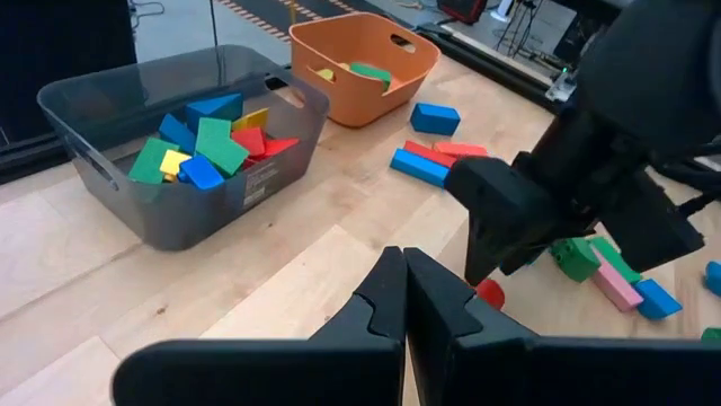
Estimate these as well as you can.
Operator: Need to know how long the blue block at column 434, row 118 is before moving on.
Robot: 6.8 cm
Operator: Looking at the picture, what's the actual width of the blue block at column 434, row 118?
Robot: 3.7 cm
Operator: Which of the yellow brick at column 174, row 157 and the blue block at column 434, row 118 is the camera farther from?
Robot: the blue block
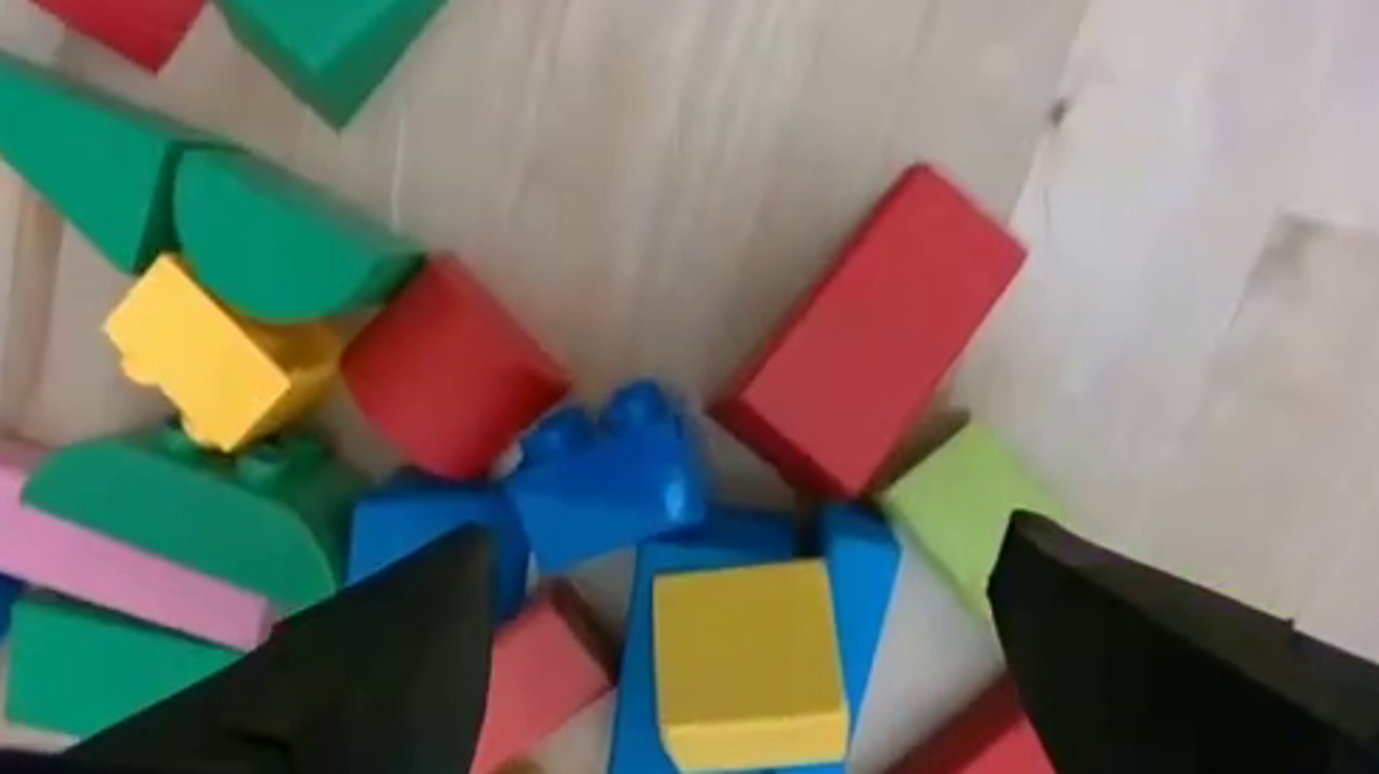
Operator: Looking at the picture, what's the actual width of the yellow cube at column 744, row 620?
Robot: 2.9 cm
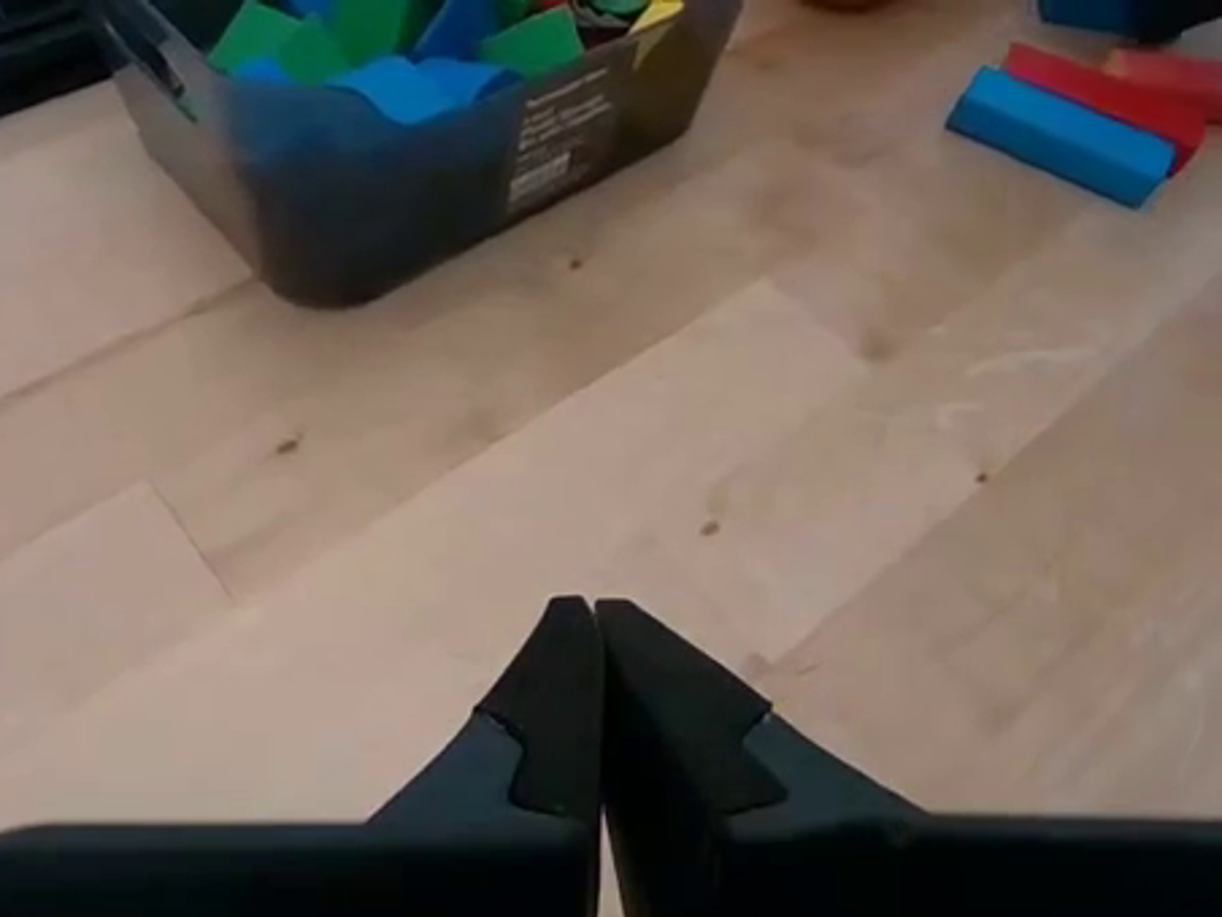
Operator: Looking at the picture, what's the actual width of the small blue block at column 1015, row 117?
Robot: 2.6 cm
